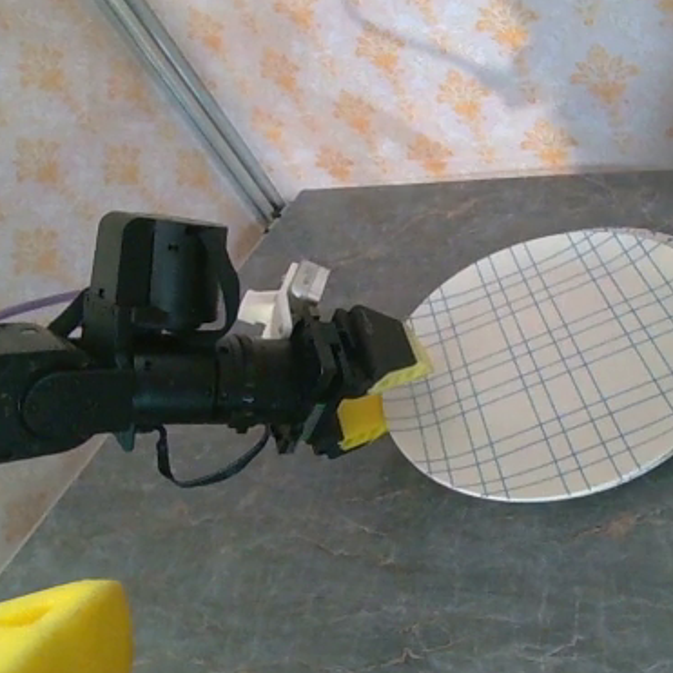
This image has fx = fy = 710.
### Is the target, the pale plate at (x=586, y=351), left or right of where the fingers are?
Looks like right.

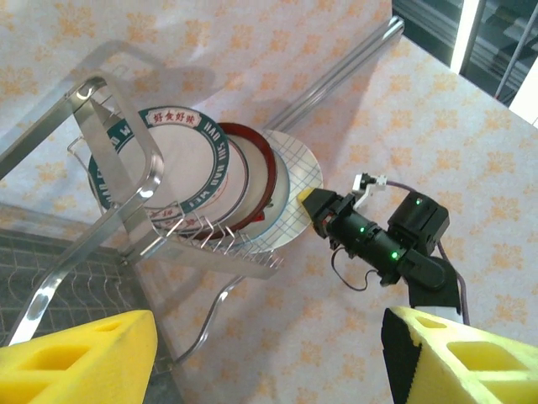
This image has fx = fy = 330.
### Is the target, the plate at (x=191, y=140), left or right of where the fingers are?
Looks like left.

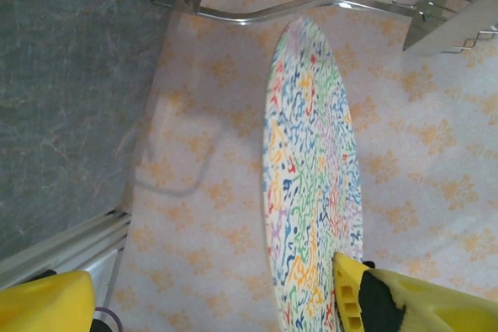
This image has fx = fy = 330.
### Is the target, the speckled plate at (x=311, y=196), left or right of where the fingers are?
Looks like right.

